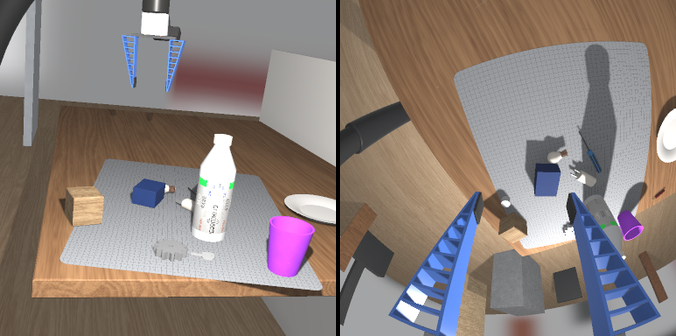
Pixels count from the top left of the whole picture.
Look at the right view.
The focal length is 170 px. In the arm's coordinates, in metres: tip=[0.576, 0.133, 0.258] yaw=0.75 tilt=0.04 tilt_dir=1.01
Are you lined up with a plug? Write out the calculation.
Plug: at (585, 177)
Spot straight below the gripper: (521, 125)
Error right in the image ≈ 0.140 m
Error up in the image ≈ -0.110 m
Image right, in the arm's axes = (cos(yaw), sin(yaw)) = (cos(0.75), sin(0.75)) = (0.732, 0.682)
Image up, in the arm's axes = (-sin(yaw), cos(yaw)) = (-0.682, 0.732)
Move = error right * image right + error up * image up = 0.140 * (0.732, 0.682) + (-0.110) * (-0.682, 0.732) = (0.177, 0.015) m
Goal = tip + move = (0.576, 0.133) + (0.177, 0.015) = (0.753, 0.148) m
Distance to move = sqrt(0.177^2 + 0.015^2) = 0.178 m
Lined up (within 0.02 m)? 0.178 >= 0.02, so no
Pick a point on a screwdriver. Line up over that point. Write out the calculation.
Screwdriver: at (592, 156)
Spot straight below the gripper: (521, 125)
Error right in the image ≈ 0.149 m
Error up in the image ≈ -0.061 m
Image right, in the arm's axes = (cos(yaw), sin(yaw)) = (cos(0.75), sin(0.75)) = (0.732, 0.682)
Image up, in the arm's axes = (-sin(yaw), cos(yaw)) = (-0.682, 0.732)
Move = error right * image right + error up * image up = 0.149 * (0.732, 0.682) + (-0.061) * (-0.682, 0.732) = (0.151, 0.057) m
Goal = tip + move = (0.576, 0.133) + (0.151, 0.057) = (0.727, 0.190) m
Distance to move = sqrt(0.151^2 + 0.057^2) = 0.161 m
Lined up before the move (within 0.02 m)? 0.161 >= 0.02, so no
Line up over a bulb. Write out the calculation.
Bulb: at (556, 156)
Spot straight below the gripper: (521, 125)
Error right in the image ≈ 0.068 m
Error up in the image ≈ -0.055 m
Image right, in the arm's axes = (cos(yaw), sin(yaw)) = (cos(0.75), sin(0.75)) = (0.732, 0.682)
Image up, in the arm's axes = (-sin(yaw), cos(yaw)) = (-0.682, 0.732)
Move = error right * image right + error up * image up = 0.068 * (0.732, 0.682) + (-0.055) * (-0.682, 0.732) = (0.087, 0.006) m
Goal = tip + move = (0.576, 0.133) + (0.087, 0.006) = (0.663, 0.139) m
Distance to move = sqrt(0.087^2 + 0.006^2) = 0.087 m
Lined up before the move (within 0.02 m)? 0.087 >= 0.02, so no
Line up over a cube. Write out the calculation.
Cube: at (512, 227)
Spot straight below the gripper: (521, 125)
Error right in the image ≈ -0.021 m
Error up in the image ≈ -0.226 m
Image right, in the arm's axes = (cos(yaw), sin(yaw)) = (cos(0.75), sin(0.75)) = (0.732, 0.682)
Image up, in the arm's axes = (-sin(yaw), cos(yaw)) = (-0.682, 0.732)
Move = error right * image right + error up * image up = -0.021 * (0.732, 0.682) + (-0.226) * (-0.682, 0.732) = (0.139, -0.180) m
Goal = tip + move = (0.576, 0.133) + (0.139, -0.180) = (0.715, -0.047) m
Distance to move = sqrt(0.139^2 + (-0.180)^2) = 0.227 m
Lined up before the move (within 0.02 m)? 0.227 >= 0.02, so no
